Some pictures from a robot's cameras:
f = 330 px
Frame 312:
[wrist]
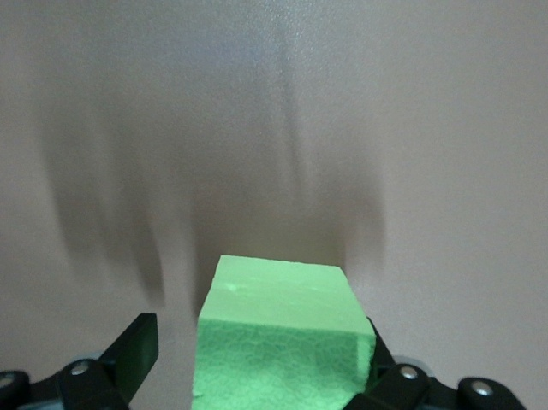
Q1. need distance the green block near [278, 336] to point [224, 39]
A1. Looks like 12.7 centimeters.

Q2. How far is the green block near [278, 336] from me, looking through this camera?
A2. Close to 11.1 centimeters.

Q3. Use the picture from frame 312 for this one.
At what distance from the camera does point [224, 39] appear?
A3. It's about 14.8 centimeters away.

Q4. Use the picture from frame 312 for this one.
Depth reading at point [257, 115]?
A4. 15.4 centimeters from the camera.

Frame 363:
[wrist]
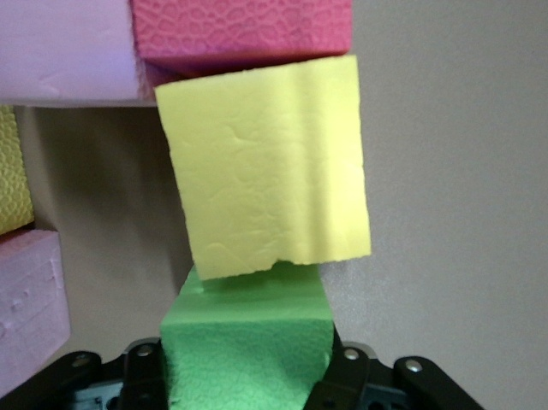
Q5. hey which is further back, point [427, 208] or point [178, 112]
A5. Probably point [427, 208].

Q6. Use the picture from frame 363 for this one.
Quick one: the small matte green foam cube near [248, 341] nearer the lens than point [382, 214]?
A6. Yes

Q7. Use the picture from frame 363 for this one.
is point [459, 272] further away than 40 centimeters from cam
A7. No

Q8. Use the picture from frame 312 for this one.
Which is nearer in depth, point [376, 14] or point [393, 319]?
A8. That would be point [376, 14].

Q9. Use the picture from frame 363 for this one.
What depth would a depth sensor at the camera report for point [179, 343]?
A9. Somewhere near 11.2 centimeters.

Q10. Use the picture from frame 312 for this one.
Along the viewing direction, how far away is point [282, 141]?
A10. The camera is 15.6 centimeters from point [282, 141].

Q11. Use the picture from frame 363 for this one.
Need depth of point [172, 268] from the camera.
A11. Roughly 17.3 centimeters from the viewpoint.

